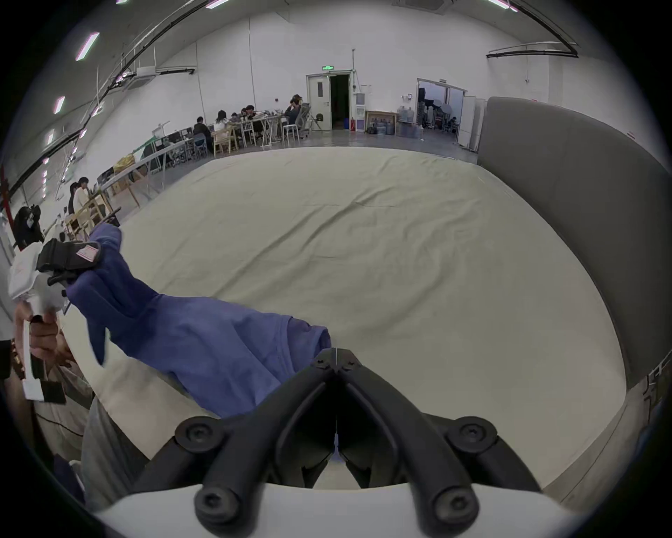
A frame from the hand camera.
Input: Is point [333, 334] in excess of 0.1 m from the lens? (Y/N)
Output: Y
